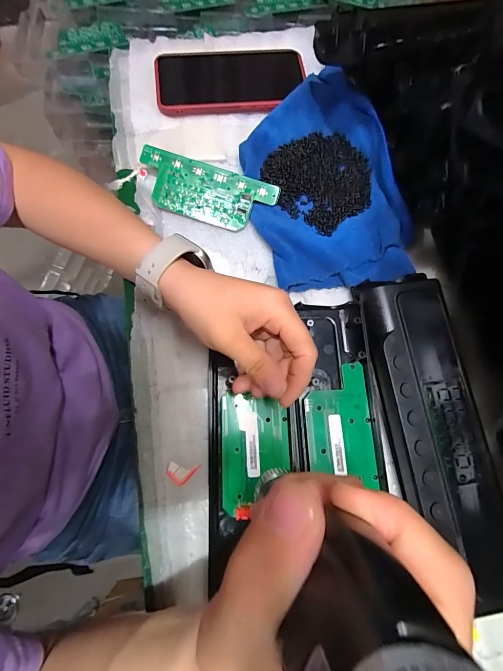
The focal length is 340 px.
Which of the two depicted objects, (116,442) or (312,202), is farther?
(116,442)

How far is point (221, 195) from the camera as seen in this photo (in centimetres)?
32.3

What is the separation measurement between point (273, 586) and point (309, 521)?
0.70 inches

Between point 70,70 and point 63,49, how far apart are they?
3.6cm

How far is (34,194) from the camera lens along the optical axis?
29.5 centimetres

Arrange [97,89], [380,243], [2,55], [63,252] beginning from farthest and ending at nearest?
[2,55] > [63,252] > [97,89] > [380,243]

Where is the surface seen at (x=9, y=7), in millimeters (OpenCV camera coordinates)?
(-879, -1193, 1136)

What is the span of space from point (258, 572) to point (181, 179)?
32.2cm

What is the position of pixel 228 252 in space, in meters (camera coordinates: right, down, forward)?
(-0.023, -0.083, 0.328)

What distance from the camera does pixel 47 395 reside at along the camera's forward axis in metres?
0.322

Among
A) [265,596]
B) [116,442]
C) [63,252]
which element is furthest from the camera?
[63,252]

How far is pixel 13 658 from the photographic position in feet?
0.749

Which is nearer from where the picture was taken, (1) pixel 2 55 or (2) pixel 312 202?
(2) pixel 312 202

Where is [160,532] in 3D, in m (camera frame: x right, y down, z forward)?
(-0.072, 0.154, 0.276)

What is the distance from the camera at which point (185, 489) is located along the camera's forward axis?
0.282 meters

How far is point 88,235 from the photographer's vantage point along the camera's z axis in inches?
10.83

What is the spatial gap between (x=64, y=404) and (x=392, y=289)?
33.9 centimetres

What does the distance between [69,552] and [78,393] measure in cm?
22.4

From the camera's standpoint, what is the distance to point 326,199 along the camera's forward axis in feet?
1.103

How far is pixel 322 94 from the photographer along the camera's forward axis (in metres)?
0.350

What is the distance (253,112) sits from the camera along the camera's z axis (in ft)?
1.161

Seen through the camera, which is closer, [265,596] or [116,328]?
[265,596]

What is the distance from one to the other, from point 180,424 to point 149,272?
0.429 feet
